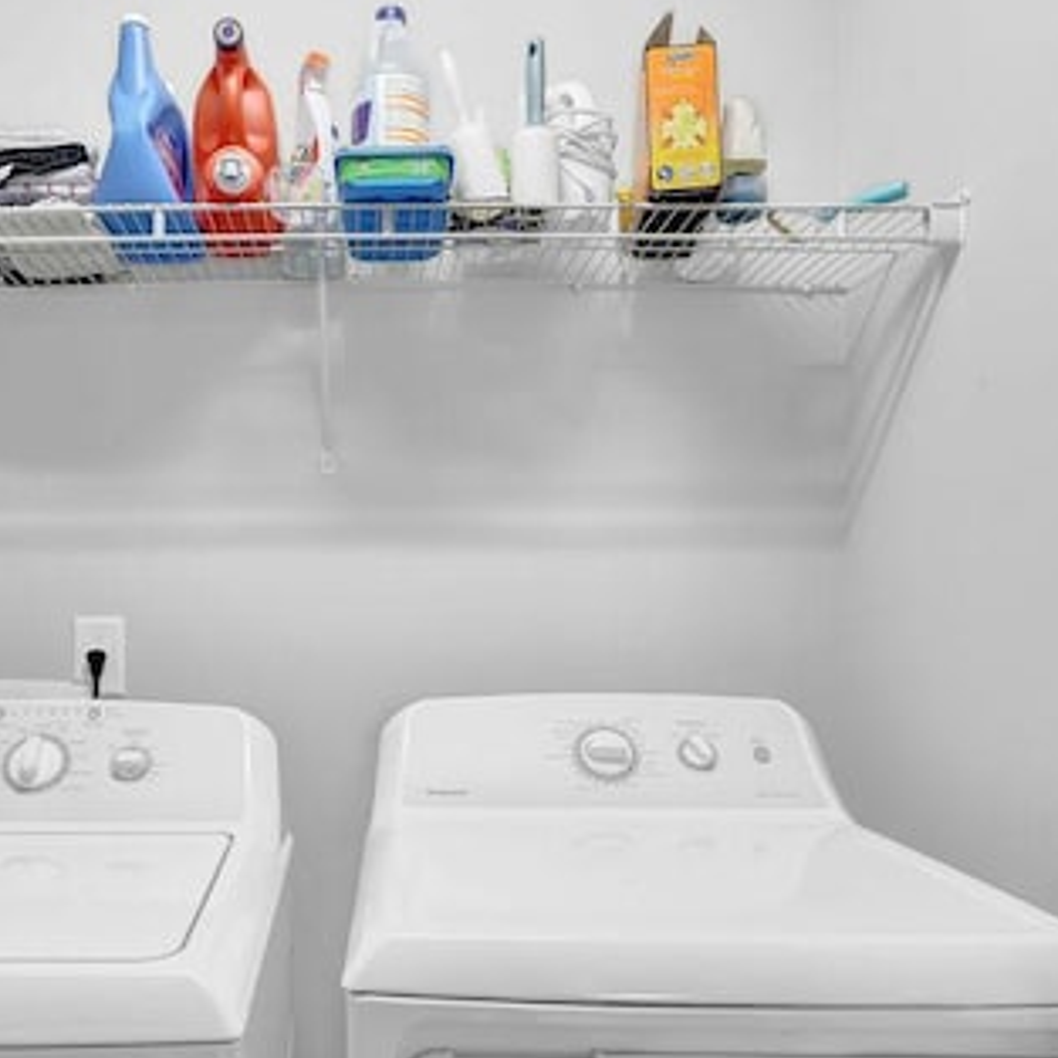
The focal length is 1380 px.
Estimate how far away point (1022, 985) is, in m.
1.016
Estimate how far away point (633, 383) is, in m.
1.791
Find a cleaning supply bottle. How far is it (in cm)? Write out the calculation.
Pixel: (147, 157)
Edge pixels: (133, 15), (157, 261)
Apparent span = √((157 - 133)² + (261 - 15)²) = 247 px
Actual span ≈ 27.6 cm
Distance = focal length × actual span / apparent span = 1380 × 27.6 / 247 = 154.2 cm
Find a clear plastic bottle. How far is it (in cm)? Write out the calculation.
Pixel: (312, 174)
Edge pixels: (309, 275), (316, 49)
Apparent span = √((316 - 309)² + (275 - 49)²) = 226 px
Actual span ≈ 26.1 cm
Distance = focal length × actual span / apparent span = 1380 × 26.1 / 226 = 159.4 cm
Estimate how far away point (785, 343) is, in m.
1.786
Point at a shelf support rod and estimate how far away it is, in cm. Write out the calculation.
Pixel: (326, 370)
Edge pixels: (322, 241), (329, 474)
Apparent span = √((329 - 322)² + (474 - 241)²) = 233 px
Actual span ≈ 30.1 cm
Distance = focal length × actual span / apparent span = 1380 × 30.1 / 233 = 178.3 cm
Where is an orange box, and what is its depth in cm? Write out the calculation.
Pixel: (681, 116)
Edge pixels: (670, 15), (684, 194)
Apparent span = √((684 - 670)² + (194 - 15)²) = 180 px
Actual span ≈ 19.7 cm
Distance = focal length × actual span / apparent span = 1380 × 19.7 / 180 = 151.0 cm
